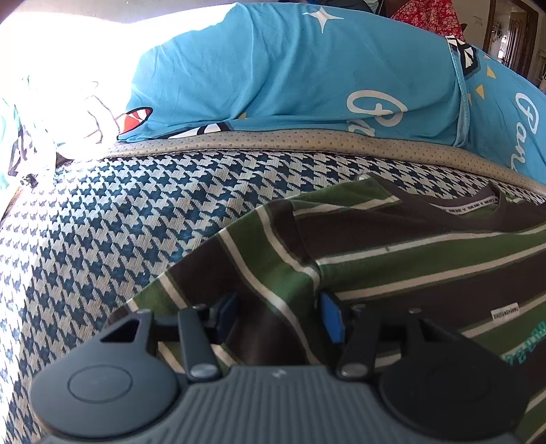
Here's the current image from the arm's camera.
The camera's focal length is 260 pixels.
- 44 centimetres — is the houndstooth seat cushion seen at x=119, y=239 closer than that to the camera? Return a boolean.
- true
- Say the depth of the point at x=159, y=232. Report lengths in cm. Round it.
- 19 centimetres
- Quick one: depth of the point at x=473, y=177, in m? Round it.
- 0.27 metres
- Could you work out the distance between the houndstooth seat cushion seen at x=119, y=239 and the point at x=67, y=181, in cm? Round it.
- 16 centimetres
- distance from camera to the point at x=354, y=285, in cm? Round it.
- 15 centimetres
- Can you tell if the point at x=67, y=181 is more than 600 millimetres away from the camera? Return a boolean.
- false
